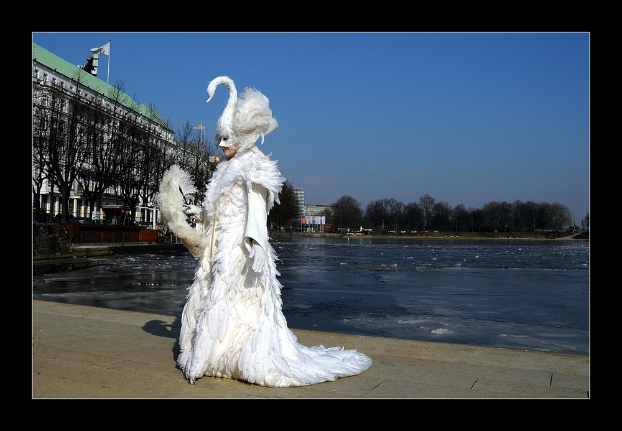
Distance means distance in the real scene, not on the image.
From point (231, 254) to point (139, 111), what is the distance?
47267 mm

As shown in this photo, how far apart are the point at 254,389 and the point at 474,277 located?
15.5 m

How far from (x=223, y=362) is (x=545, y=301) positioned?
9948 millimetres

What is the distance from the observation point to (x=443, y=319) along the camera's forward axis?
927cm

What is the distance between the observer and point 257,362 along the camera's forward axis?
4.21m

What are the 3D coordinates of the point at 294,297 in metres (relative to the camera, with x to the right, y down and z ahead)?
(-0.38, 1.87, 12.30)

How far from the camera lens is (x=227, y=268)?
443 cm

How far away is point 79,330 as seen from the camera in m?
6.69

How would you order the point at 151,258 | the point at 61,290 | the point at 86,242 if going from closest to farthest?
1. the point at 61,290
2. the point at 151,258
3. the point at 86,242

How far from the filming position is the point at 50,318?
757cm

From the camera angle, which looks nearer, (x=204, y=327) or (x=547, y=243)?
(x=204, y=327)

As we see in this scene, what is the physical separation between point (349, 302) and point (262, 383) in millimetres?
7463

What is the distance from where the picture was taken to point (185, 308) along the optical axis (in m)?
4.73

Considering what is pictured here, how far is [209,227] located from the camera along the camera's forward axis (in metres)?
4.84

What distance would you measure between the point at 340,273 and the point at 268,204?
603 inches

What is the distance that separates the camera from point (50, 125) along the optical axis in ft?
110

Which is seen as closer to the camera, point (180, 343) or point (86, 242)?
point (180, 343)

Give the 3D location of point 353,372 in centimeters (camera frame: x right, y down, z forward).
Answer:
(37, 136, 469)

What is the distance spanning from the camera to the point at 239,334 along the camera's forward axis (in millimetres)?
4367

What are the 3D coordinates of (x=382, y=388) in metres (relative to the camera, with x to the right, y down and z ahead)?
(0.56, 1.37, 4.29)

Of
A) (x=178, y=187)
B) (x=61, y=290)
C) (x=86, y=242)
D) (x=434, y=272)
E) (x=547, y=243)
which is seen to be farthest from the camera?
(x=547, y=243)

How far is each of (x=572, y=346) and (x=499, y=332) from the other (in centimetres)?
116

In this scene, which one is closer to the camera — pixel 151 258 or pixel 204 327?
pixel 204 327
